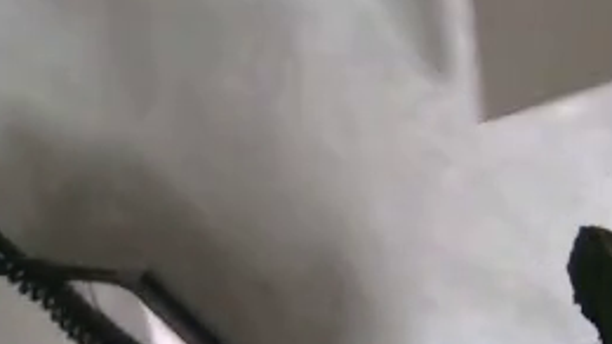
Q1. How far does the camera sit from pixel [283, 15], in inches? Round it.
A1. 30

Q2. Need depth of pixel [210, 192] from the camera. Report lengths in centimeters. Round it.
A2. 75

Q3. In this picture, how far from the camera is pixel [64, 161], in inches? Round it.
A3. 30

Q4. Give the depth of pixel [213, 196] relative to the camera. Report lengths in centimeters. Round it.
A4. 75

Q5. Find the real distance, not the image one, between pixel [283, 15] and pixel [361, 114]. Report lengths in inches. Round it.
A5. 5

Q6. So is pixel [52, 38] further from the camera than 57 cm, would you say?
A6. yes

